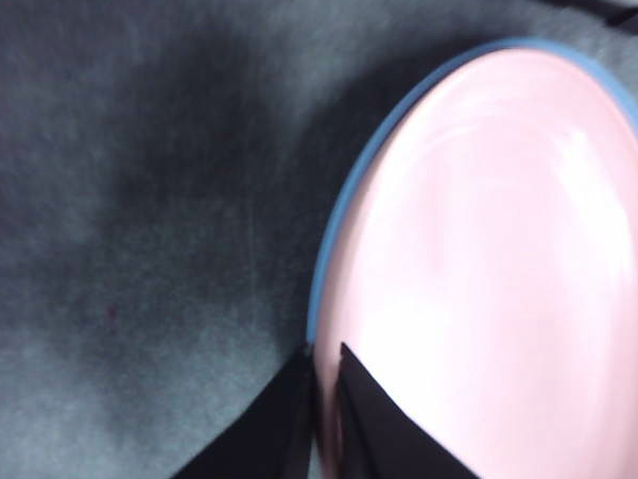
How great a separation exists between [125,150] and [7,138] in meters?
0.03

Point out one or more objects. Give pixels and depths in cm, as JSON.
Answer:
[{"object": "pink plate", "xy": [496, 276], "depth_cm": 19.3}]

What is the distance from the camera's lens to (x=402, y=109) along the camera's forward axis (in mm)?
175

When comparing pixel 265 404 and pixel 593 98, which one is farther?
pixel 593 98

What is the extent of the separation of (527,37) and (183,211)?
17.0cm

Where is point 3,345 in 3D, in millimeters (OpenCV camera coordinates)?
(-75, 25, 115)

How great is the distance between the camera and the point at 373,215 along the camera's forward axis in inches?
6.36

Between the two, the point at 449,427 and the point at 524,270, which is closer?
the point at 449,427

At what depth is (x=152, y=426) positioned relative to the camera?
0.436ft

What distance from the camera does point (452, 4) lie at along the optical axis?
0.19m

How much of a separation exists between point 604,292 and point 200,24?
0.669 ft

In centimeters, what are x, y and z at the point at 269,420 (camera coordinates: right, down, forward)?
(-0.9, 3.2, 8.5)

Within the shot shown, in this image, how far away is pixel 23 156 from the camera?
0.12 m

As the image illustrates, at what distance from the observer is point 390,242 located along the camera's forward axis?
0.545ft

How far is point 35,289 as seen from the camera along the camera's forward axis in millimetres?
119

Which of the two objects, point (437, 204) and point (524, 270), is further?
point (524, 270)

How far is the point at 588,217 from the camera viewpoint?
0.712 ft

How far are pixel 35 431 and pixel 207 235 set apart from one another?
0.07m
